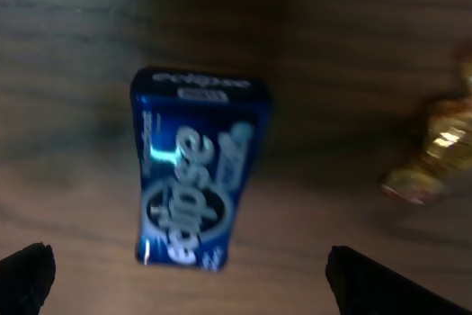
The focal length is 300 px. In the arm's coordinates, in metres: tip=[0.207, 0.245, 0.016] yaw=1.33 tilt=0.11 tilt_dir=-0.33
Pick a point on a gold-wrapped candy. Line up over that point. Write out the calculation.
Gold-wrapped candy: at (449, 154)
Spot straight below the gripper: (195, 226)
Offset right in the image ≈ 0.090 m
Offset up in the image ≈ 0.025 m
Image right, in the arm's axes = (cos(yaw), sin(yaw)) = (cos(1.33), sin(1.33)) = (0.238, 0.971)
Image up, in the arm's axes = (-sin(yaw), cos(yaw)) = (-0.971, 0.238)
Move = offset right × image right + offset up × image up = 0.090 × (0.238, 0.971) + 0.025 × (-0.971, 0.238) = (-0.003, 0.093) m
Goal = tip + move = (0.207, 0.245) + (-0.003, 0.093) = (0.204, 0.338) m
Length of the move = √((-0.003)² + 0.093²) = 0.093 m
Lined up already (within 0.02 m)? 0.093 ≥ 0.02, so no
